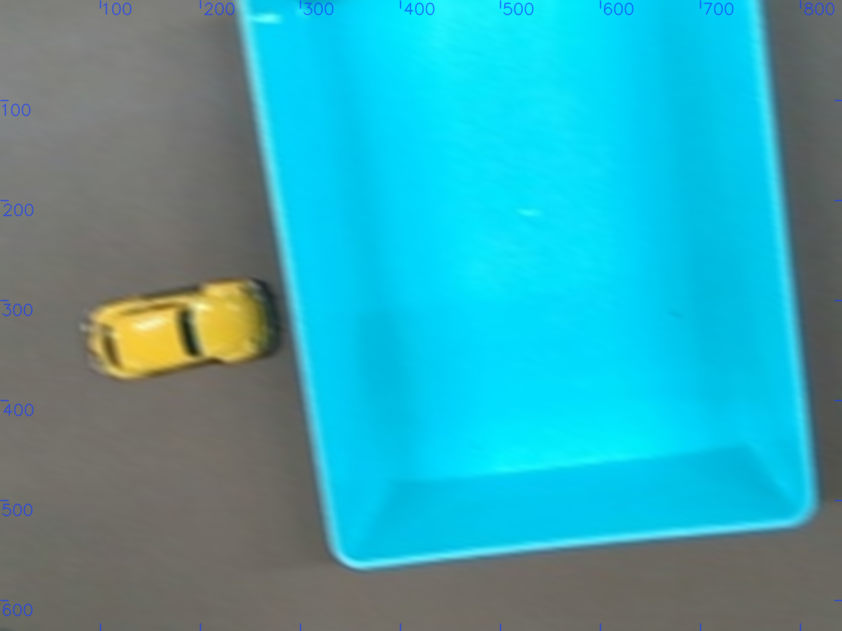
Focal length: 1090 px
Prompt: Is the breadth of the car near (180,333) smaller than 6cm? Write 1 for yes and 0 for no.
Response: 1

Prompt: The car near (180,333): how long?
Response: 10.7cm.

